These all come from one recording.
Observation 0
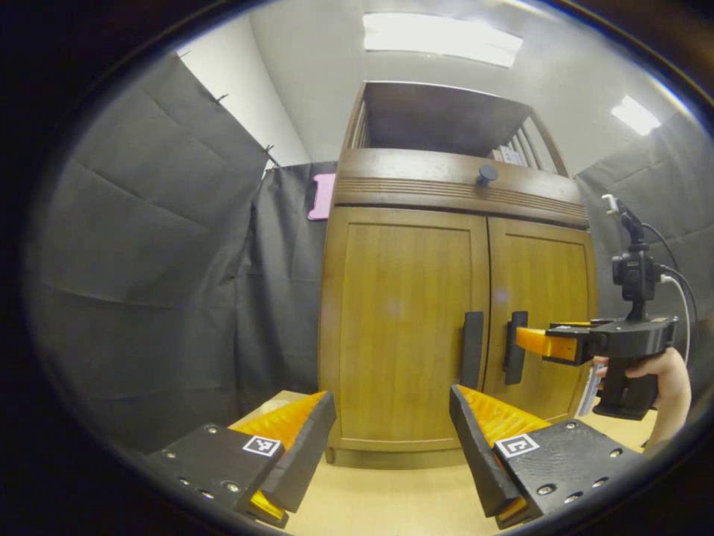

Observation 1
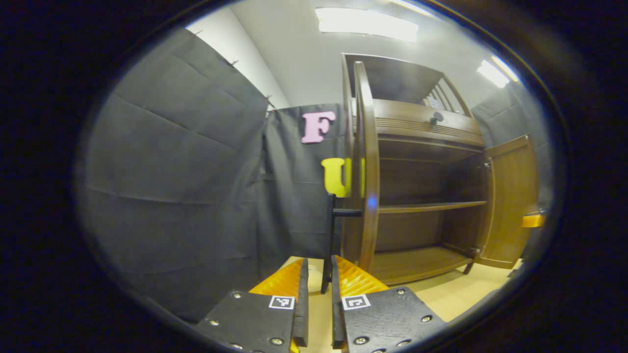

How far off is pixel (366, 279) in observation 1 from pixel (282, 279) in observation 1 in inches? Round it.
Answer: 2 inches
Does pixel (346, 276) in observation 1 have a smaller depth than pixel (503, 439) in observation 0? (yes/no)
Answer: no
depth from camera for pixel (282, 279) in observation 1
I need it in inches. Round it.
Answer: 3 inches
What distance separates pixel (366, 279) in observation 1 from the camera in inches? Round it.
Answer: 3 inches
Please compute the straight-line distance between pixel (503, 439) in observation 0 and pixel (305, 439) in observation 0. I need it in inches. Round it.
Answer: 3 inches
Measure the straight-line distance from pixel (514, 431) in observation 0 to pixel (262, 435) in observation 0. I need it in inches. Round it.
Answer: 4 inches
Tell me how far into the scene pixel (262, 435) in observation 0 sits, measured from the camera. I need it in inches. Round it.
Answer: 3 inches
